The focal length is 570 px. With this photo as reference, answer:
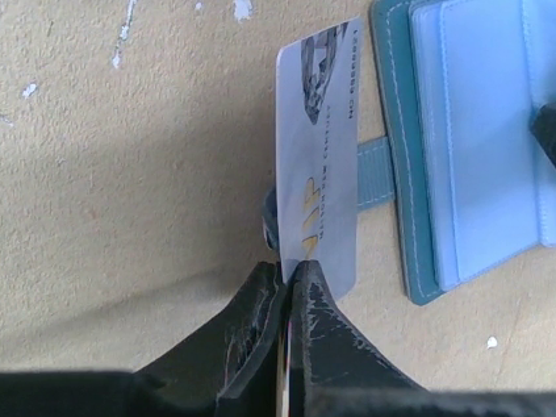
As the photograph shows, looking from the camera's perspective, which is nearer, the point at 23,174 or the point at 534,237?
the point at 23,174

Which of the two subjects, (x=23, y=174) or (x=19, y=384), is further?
(x=23, y=174)

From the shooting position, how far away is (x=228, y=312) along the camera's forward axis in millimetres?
105

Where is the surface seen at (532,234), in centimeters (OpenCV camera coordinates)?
(9.5, 1.0, 20.3)

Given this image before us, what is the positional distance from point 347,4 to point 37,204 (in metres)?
0.094

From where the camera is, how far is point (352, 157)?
6.07 inches

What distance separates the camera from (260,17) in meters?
0.142

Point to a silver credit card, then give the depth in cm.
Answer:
[320,161], 13.4 cm

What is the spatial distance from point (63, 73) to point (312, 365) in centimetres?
8.9

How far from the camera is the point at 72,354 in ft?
0.506

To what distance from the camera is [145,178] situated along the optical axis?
145mm

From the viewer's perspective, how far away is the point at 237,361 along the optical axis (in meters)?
0.083

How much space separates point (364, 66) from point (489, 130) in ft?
0.165

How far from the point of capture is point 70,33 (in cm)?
12.7

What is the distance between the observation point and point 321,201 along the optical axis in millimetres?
141

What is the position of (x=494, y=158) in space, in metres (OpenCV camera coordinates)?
(0.072, -0.017, 0.181)

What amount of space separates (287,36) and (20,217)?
0.259ft

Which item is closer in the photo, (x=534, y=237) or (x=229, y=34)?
(x=229, y=34)
